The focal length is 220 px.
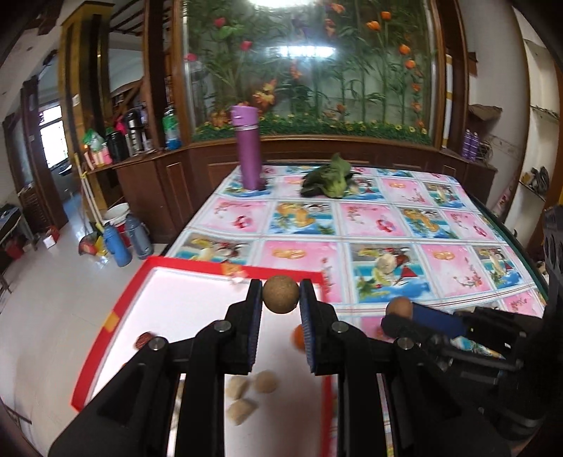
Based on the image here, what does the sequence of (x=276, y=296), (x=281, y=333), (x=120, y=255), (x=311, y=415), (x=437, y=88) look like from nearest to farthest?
(x=276, y=296)
(x=311, y=415)
(x=281, y=333)
(x=437, y=88)
(x=120, y=255)

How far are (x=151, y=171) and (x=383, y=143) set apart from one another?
1544mm

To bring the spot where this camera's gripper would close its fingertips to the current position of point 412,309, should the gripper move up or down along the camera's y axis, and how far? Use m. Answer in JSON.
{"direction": "down", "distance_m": 0.025}

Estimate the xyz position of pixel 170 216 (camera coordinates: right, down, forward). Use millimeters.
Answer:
(-811, -118, 1476)

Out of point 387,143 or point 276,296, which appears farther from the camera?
point 387,143

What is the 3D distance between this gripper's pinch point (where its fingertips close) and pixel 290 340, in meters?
0.126

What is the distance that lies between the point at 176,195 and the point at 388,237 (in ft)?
4.780

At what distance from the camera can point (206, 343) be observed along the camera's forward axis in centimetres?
6.8

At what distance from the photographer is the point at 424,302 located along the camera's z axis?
9.69 inches

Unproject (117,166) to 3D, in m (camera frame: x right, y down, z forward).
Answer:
(-1.191, -0.485, 1.215)

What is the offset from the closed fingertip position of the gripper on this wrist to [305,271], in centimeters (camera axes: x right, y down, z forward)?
(3.4, 1.7, 14.6)

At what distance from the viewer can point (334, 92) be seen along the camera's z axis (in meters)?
1.148

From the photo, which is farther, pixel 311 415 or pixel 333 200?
pixel 333 200

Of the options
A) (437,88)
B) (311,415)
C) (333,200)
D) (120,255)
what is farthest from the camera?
(120,255)

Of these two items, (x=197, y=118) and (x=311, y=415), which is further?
(x=197, y=118)

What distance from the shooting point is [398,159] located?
1.238 m

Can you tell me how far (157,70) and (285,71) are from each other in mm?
932

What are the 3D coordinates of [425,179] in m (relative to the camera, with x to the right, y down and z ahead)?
(0.470, -0.169, 0.568)

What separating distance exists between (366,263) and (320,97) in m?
1.253

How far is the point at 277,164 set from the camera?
0.715 m

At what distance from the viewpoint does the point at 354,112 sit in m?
1.207

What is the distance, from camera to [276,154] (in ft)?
4.273

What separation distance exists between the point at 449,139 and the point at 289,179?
62.46 inches

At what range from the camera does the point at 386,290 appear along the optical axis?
10.82 inches

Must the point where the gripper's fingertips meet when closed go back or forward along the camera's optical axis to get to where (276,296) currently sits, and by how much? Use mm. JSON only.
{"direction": "back", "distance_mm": 21}

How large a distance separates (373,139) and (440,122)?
1.942ft

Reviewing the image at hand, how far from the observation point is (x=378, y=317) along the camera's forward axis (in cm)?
24.0
